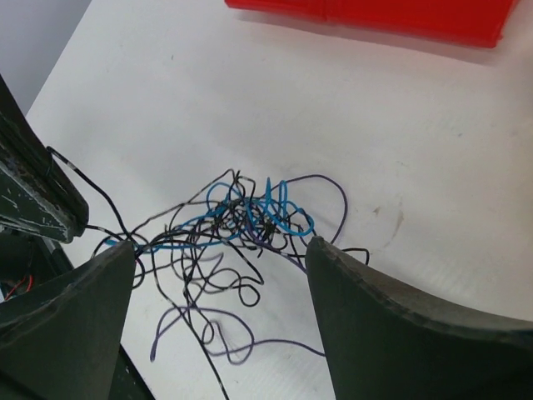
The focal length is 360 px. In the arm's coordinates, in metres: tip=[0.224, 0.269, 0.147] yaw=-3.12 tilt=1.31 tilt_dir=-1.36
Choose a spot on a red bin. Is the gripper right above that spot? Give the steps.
Red bin: pixel (462, 21)
Going straight down, the gripper lands at: (332, 283)
Offset right in the image ~ 0.109 m
Offset up in the image ~ 0.142 m
Image right, in the arm's axes = (cos(yaw), sin(yaw)) = (cos(-3.12), sin(-3.12)) = (-1.000, -0.022)
Image up, in the arm's axes = (-sin(yaw), cos(yaw)) = (0.022, -1.000)
Move = offset right * image right + offset up * image up = 0.109 * (-1.000, -0.022) + 0.142 * (0.022, -1.000) = (-0.106, -0.144) m
New position = tip + move = (0.224, 0.269) + (-0.106, -0.144) = (0.118, 0.125) m
Length of the move = sqrt((-0.106)**2 + (-0.144)**2) = 0.179 m
Lined up (within 0.02 m)? 0.179 >= 0.02, so no
